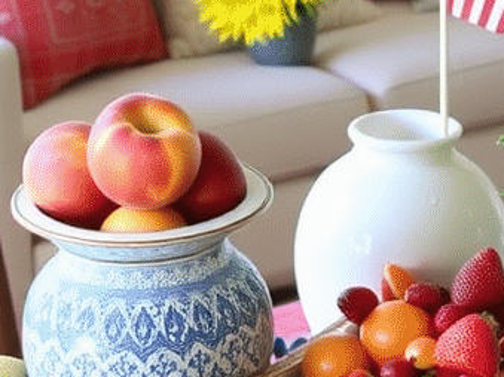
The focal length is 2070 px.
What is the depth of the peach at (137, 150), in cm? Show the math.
Edge pixels: (143, 93), (143, 209)
Real size ≈ 8.7 cm
Apparent size = 209 − 93 = 116 px
Distance = focal length × real size ÷ apparent size = 2070 × 8.7 ÷ 116 = 155.2 cm
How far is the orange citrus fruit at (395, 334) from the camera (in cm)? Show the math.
Edge pixels: (371, 361), (423, 309)
Real size ≈ 5.6 cm
Apparent size = √((423 − 371)² + (361 − 309)²) = 74 px
Distance = focal length × real size ÷ apparent size = 2070 × 5.6 ÷ 74 = 156.6 cm
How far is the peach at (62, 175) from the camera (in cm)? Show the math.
Edge pixels: (68, 121), (68, 223)
Real size ≈ 7.9 cm
Apparent size = 223 − 121 = 102 px
Distance = focal length × real size ÷ apparent size = 2070 × 7.9 ÷ 102 = 160.3 cm
